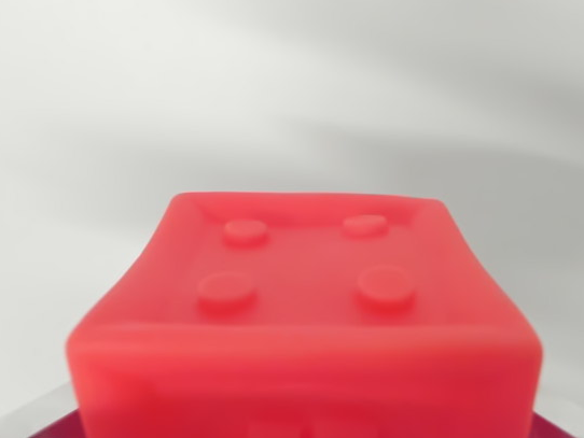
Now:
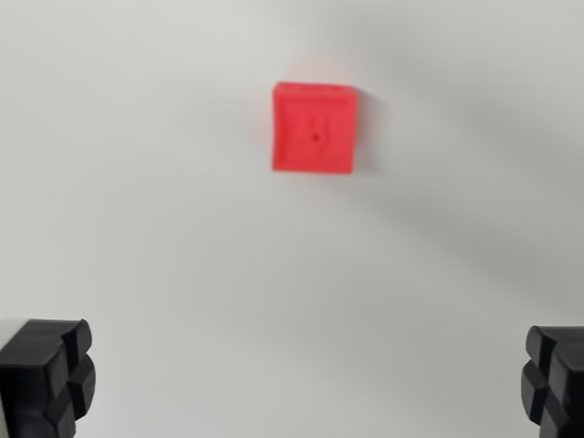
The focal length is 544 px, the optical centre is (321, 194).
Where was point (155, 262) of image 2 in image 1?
out of view
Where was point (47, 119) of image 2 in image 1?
out of view
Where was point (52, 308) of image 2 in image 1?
out of view
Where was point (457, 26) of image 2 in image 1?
out of view
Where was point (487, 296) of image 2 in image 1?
out of view
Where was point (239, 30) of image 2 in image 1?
[165, 154]
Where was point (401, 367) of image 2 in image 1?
out of view
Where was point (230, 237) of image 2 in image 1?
out of view
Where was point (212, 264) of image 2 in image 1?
out of view
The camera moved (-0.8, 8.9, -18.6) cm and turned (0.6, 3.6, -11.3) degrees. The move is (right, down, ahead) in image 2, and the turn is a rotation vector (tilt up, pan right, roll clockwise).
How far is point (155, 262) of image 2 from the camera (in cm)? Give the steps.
Same point in image 1: out of view, so can't triangulate
Estimated depth ~ 42.9 cm
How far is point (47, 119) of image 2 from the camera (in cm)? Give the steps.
Same point in image 1: out of view, so can't triangulate
Estimated depth ~ 39.5 cm
